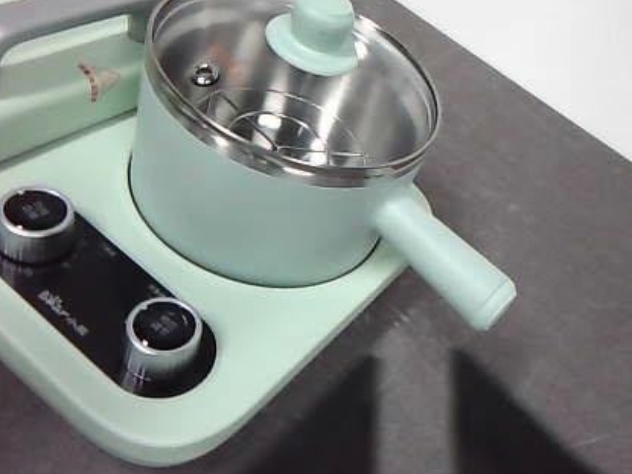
(1) Is the lid near (294, 84) positioned on the left of my jaws?
Solution: yes
(2) In the camera image, which side of the pot near (287, 118) is the hand on: right or left?
Solution: right
